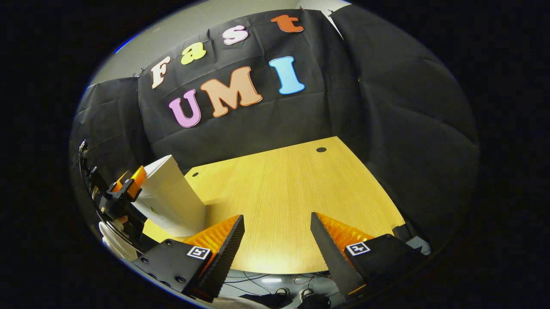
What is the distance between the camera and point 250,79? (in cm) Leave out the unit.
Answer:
68.2
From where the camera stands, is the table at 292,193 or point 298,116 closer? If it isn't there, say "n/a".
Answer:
table at 292,193
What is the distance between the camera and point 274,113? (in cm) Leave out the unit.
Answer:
78.1
